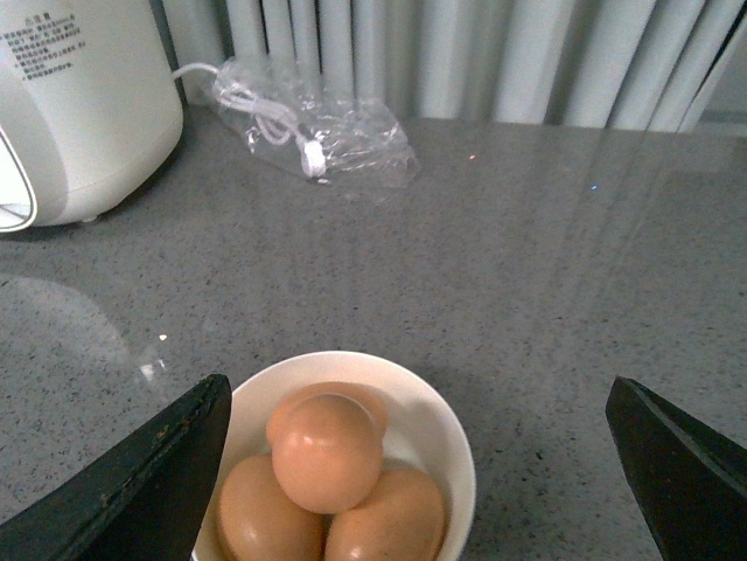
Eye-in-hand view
Tell me which way, left or right, the TCP should go for the topmost egg.
Answer: Left, that's it.
How far would the fingers have to move in a straight line to touch the white bowl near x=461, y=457? [mm]
Answer: About 112mm.
If the end effector travels 19mm straight along where it's pointed, does it stop short of the topmost egg?
Answer: yes
